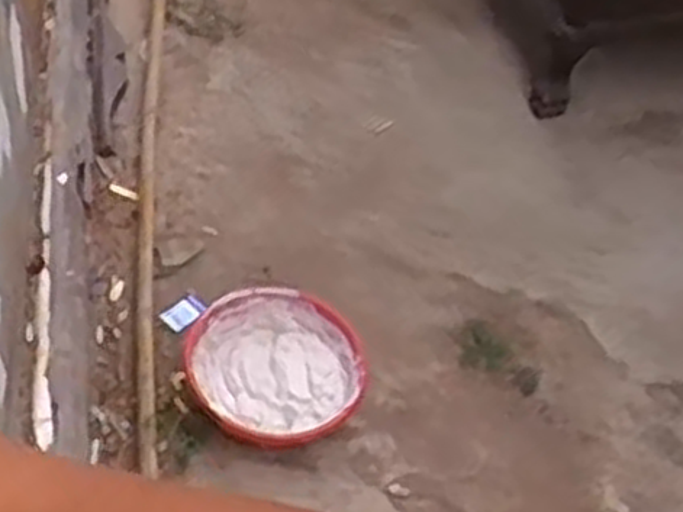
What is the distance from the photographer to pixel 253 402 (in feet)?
5.410

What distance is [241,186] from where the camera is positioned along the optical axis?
187.4 cm

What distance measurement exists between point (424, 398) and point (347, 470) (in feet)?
0.594

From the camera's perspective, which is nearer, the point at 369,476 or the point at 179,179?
the point at 369,476

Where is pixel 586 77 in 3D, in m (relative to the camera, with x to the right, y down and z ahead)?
(0.462, -0.339, 2.161)

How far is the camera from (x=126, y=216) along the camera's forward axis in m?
1.841

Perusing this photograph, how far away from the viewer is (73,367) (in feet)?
5.235

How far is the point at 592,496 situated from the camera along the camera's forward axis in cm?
163.0

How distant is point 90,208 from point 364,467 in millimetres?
629

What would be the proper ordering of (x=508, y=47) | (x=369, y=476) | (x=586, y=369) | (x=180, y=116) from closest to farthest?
(x=369, y=476) < (x=586, y=369) < (x=180, y=116) < (x=508, y=47)

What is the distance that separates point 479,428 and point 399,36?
0.834m

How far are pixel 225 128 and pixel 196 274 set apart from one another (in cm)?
30.4

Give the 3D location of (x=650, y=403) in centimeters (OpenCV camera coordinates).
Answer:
(46.6, 22.3, 176.3)

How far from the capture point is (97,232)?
179.9 centimetres

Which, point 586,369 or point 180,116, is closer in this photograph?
point 586,369

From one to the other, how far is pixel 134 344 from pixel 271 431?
0.812 ft

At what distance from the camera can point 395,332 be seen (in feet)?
5.864

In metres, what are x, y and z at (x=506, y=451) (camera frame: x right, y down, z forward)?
(0.235, 0.280, 1.649)

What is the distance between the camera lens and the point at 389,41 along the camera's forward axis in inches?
84.10

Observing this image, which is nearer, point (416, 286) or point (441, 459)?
point (441, 459)

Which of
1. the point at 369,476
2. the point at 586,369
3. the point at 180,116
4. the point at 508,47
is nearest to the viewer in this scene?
the point at 369,476

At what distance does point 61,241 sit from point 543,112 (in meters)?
0.920

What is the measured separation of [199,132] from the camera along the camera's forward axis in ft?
6.381
